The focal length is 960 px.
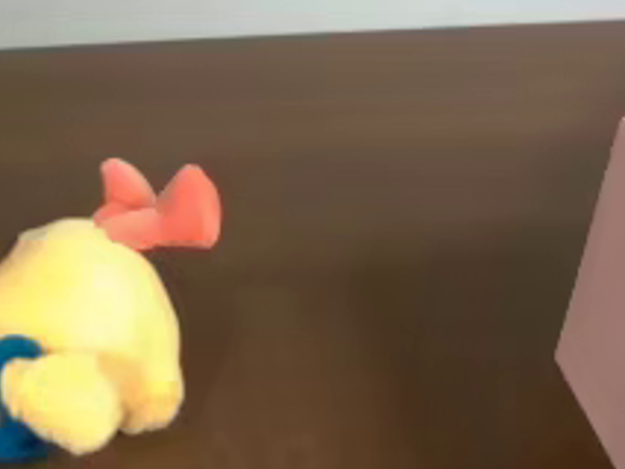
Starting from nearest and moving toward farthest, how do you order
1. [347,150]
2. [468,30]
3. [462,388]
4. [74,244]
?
[74,244] < [462,388] < [347,150] < [468,30]

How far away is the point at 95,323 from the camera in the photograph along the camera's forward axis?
11.82 inches

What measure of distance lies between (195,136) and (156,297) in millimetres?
205

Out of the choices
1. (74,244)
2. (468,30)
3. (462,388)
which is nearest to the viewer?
(74,244)

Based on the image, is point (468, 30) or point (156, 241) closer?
point (156, 241)

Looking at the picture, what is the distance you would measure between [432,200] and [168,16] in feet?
0.786

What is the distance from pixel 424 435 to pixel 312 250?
11.5 cm

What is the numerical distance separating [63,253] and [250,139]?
0.219 metres

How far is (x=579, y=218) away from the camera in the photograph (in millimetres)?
467

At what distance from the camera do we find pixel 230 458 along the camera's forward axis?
0.327m

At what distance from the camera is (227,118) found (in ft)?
1.746

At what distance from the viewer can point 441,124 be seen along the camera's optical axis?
0.538 m

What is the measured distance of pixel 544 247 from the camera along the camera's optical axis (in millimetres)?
447

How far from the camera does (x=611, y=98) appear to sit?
1.890 ft

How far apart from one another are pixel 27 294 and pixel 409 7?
414 millimetres

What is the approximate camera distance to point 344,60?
604 mm

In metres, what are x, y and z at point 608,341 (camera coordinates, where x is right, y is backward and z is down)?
(0.097, -0.342, 0.036)

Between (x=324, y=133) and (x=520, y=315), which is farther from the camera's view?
(x=324, y=133)

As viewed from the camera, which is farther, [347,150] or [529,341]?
[347,150]

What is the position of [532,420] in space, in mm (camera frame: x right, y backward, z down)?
(75, -356, 66)

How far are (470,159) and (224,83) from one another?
0.505 ft

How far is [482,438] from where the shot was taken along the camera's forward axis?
0.347 metres

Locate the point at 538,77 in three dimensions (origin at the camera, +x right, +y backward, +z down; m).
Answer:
(0.131, -0.595, -0.094)
